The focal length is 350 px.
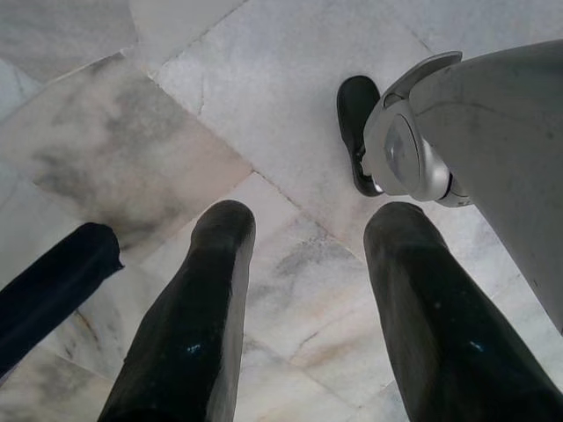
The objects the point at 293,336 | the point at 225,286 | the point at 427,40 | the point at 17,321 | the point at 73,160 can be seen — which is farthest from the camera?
the point at 293,336

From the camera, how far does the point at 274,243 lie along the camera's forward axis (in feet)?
2.051

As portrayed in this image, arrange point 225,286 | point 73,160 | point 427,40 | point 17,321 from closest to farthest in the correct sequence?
point 225,286
point 17,321
point 427,40
point 73,160

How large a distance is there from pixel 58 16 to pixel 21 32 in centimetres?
6.8

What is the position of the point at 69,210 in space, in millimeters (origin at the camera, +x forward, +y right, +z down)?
(625, -380, -5)

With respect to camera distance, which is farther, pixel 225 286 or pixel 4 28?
pixel 4 28

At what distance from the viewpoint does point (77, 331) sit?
714 mm

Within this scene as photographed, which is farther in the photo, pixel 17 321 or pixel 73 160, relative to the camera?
pixel 73 160

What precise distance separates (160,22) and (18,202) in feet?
1.362

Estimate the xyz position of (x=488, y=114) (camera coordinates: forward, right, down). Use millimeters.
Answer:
(142, 86, -41)

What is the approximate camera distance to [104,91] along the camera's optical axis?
551 mm

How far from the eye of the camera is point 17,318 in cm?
43.4

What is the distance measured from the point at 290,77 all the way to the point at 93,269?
16.40 inches

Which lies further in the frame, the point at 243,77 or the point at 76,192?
the point at 76,192

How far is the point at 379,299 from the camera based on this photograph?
0.308ft

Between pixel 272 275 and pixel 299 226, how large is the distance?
0.110 meters

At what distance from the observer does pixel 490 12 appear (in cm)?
48.3

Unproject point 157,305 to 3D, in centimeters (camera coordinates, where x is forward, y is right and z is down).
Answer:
(7.5, -2.6, 2.0)

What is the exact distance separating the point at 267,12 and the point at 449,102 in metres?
0.418

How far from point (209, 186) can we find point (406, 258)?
541 millimetres

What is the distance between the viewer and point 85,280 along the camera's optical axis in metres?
0.511

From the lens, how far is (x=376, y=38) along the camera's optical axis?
506 millimetres

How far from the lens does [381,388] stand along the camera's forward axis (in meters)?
0.718
